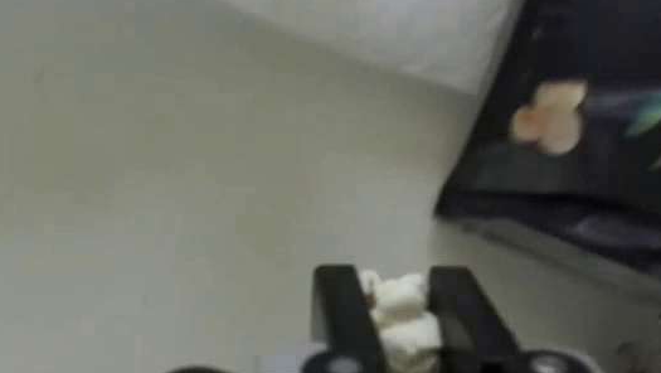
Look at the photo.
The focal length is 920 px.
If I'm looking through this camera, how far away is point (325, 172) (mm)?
Around 241 millimetres.
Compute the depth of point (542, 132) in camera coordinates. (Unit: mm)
Maybe 229 millimetres.
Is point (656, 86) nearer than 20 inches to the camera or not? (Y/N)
Y.
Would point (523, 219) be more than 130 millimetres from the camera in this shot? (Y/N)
Y.
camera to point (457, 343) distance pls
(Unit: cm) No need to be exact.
Somewhere near 15 centimetres.
